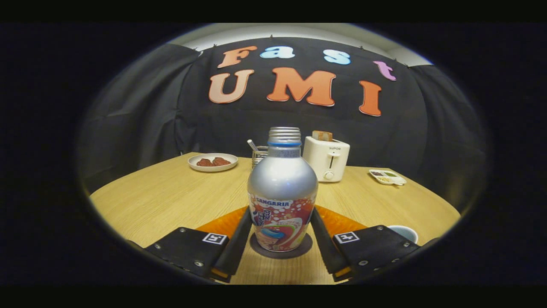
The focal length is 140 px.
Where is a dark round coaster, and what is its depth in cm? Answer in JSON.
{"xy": [255, 245], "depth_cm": 15.2}
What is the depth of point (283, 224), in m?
0.108
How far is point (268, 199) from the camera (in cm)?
10.1
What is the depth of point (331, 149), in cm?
36.8
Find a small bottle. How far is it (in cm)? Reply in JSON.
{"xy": [282, 184], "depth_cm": 9.9}
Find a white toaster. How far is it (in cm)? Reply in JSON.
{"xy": [325, 154], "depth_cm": 37.6}
